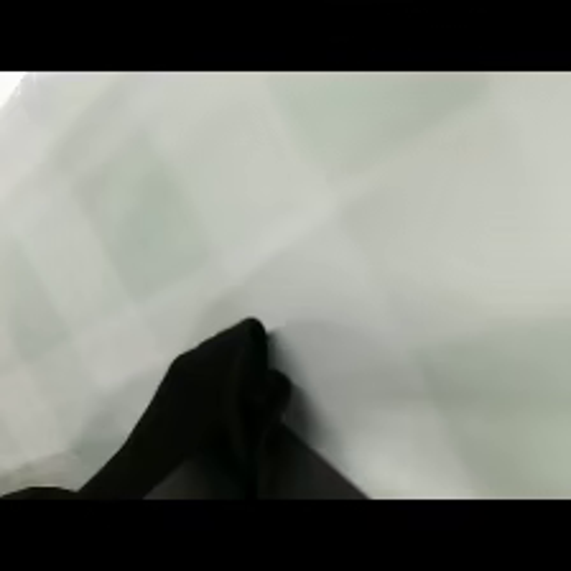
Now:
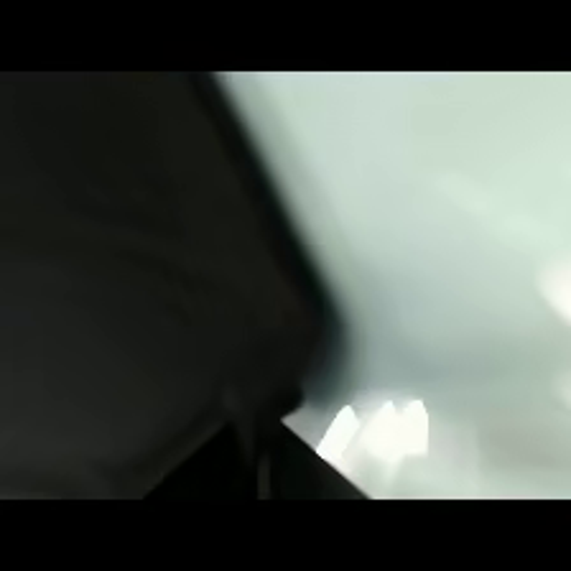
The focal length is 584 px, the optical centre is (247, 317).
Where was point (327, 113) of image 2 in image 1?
out of view
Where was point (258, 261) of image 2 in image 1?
out of view
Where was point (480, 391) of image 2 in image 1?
out of view
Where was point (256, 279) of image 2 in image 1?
out of view
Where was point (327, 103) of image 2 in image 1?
out of view
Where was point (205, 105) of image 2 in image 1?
out of view
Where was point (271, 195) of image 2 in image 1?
out of view
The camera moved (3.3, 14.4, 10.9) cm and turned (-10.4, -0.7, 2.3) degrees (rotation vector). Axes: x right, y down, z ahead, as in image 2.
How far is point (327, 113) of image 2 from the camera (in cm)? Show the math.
Same point in image 1: out of view, so can't triangulate
Depth ≈ 12.1 cm
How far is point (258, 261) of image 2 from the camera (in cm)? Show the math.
Same point in image 1: out of view, so can't triangulate
Depth ≈ 15.7 cm
